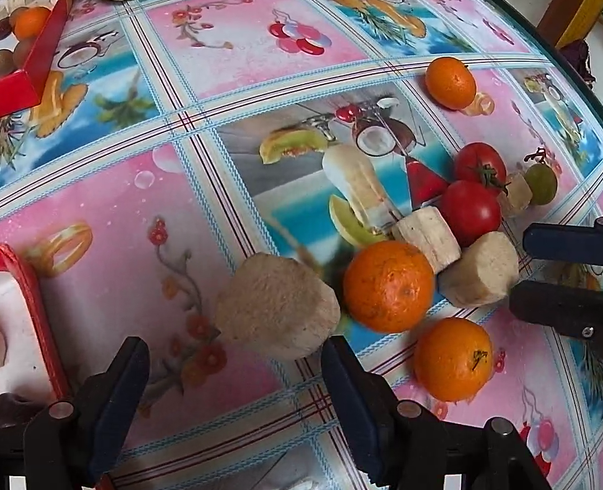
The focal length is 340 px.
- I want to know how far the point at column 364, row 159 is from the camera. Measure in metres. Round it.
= 0.17
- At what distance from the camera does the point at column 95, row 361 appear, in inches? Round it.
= 4
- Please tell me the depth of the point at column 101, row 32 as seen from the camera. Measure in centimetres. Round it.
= 19
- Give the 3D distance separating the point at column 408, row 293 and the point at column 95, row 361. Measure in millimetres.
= 125
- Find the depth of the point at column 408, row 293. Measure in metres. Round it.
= 0.12
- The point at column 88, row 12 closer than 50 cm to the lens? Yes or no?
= Yes
